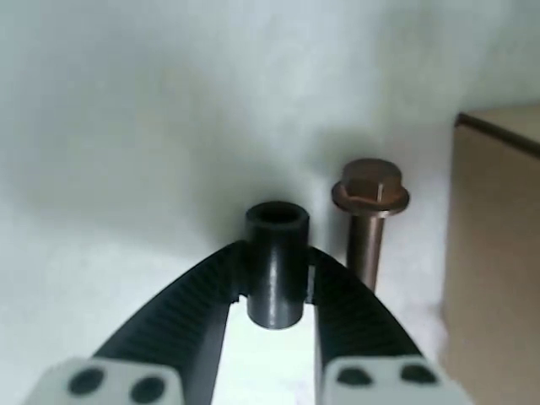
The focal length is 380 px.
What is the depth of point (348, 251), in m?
0.13
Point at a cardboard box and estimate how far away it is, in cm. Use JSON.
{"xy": [498, 254], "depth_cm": 11.9}
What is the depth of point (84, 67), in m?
0.12
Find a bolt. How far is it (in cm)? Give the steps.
Location: (370, 221)
Opposite edges: (346, 256), (384, 160)
Size in the image = sqrt((384 - 346)^2 + (256 - 160)^2) = 103 px
Physical size: about 3.6 cm
Distance from the camera = focal length * physical size / size in the image = 380 * 3.6 / 103 = 13.3 cm
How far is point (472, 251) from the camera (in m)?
0.13
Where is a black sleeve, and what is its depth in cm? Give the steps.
Location: (276, 288)
Opposite edges: (277, 201), (277, 329)
Size in the image = 329 - 201 = 128 px
Physical size: about 4.4 cm
Distance from the camera = focal length * physical size / size in the image = 380 * 4.4 / 128 = 13.1 cm
